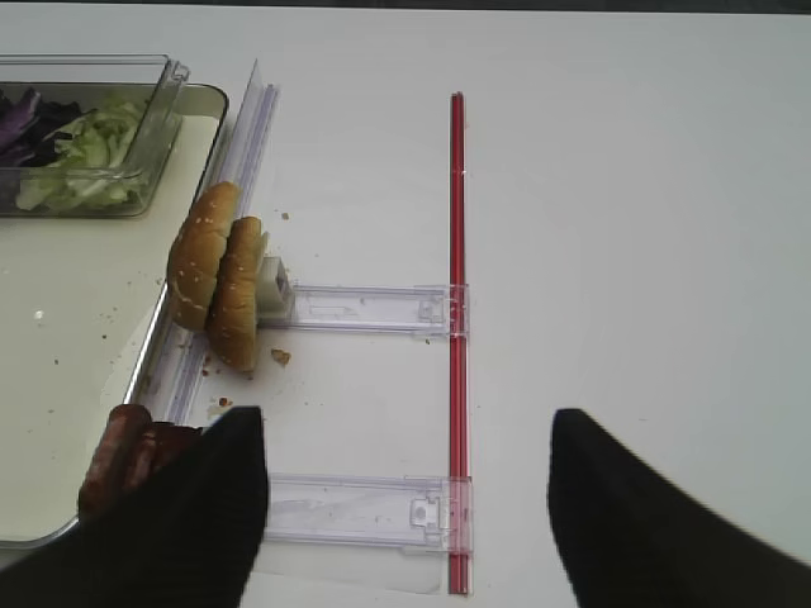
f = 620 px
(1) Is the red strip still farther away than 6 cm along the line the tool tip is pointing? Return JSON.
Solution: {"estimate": true}
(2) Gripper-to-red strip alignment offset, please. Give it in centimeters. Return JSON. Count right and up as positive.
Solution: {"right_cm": 2.7, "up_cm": -17.3}
